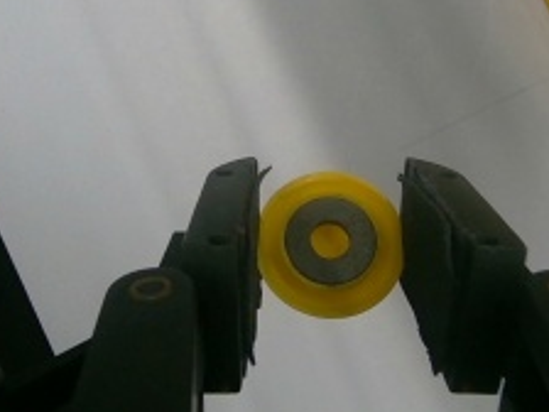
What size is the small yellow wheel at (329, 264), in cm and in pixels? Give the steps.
Actual size ≈ 2.4 cm
Endpoints: (329, 172), (329, 317)
Apparent size = 317 - 172 = 145 px
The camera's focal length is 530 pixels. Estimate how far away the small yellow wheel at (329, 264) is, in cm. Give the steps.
Depth = focal length * actual size / apparent size = 530 * 2.4 / 145 = 8.8 cm
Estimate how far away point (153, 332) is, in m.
0.06
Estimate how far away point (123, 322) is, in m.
0.07
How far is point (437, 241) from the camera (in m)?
0.08
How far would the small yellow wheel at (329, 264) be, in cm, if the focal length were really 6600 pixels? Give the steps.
Depth = focal length * actual size / apparent size = 6600 * 2.4 / 145 = 109.2 cm
